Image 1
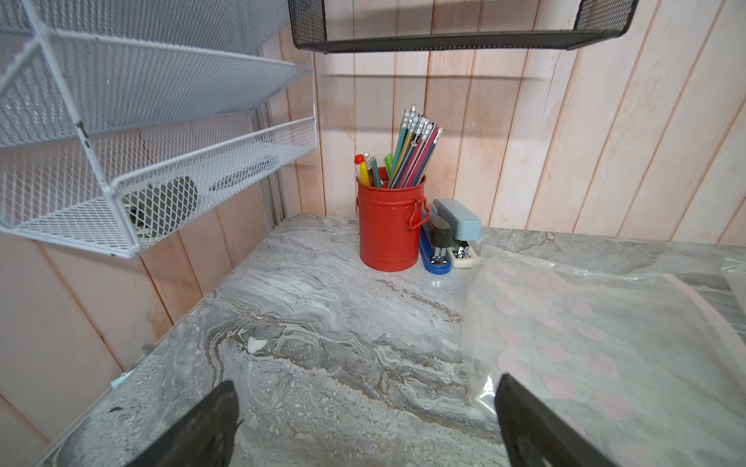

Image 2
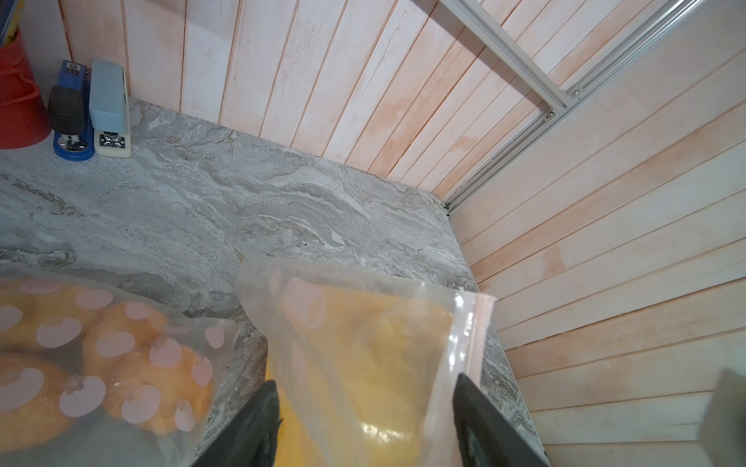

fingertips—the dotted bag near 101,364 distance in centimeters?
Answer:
25.0 cm
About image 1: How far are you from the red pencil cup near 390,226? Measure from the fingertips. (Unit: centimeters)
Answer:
24.5 cm
